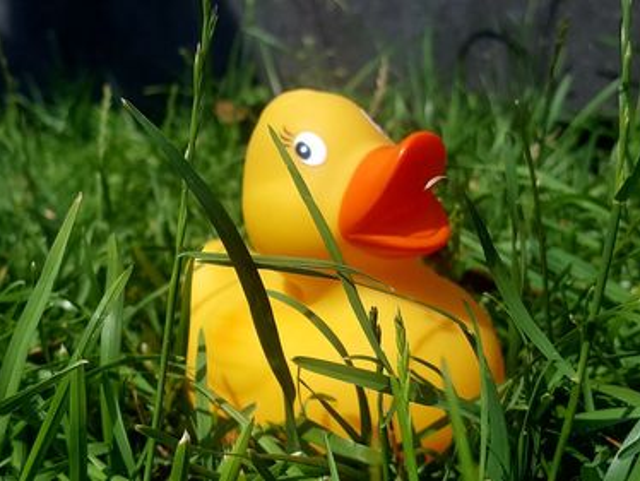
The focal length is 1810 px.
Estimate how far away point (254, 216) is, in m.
0.463
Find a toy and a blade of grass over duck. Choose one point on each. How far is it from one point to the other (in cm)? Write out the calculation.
Toy: pixel (367, 242), depth: about 44.3 cm
Blade of grass over duck: pixel (237, 259), depth: about 37.5 cm
Gap in the image plane: about 2.9 cm
Depth gap = 44.3 - 37.5 = 6.8 cm
Total distance = sqrt(gap in the image plane^2 + depth gap^2) = sqrt(2.9^2 + 6.8^2) = 7.4 cm
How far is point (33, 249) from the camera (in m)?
0.570
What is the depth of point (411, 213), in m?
0.444
